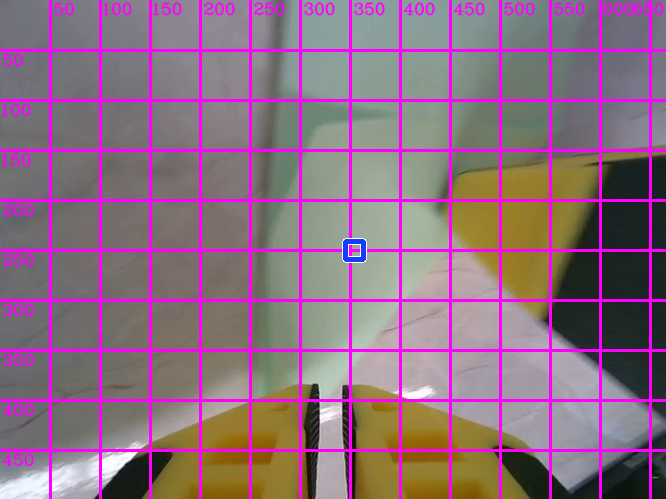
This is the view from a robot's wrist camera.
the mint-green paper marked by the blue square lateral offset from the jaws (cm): right: 0.6
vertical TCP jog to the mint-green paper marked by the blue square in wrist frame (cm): up: 2.6
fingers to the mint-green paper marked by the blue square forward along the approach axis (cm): 2.8
